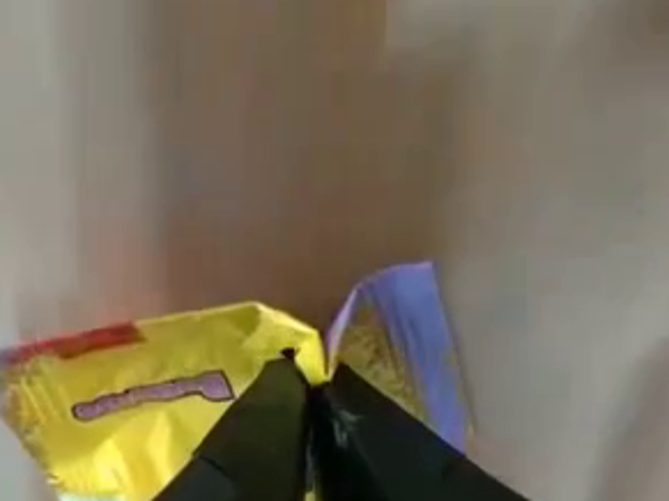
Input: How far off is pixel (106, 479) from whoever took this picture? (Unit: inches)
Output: 4.6 in
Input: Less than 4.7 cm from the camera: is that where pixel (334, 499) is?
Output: no
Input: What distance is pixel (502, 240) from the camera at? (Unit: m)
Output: 0.107 m
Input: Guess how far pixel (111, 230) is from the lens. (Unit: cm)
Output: 11.0 cm
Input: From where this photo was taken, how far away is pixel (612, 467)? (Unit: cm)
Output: 12.7 cm
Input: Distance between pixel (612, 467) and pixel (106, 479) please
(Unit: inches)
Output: 3.3 in
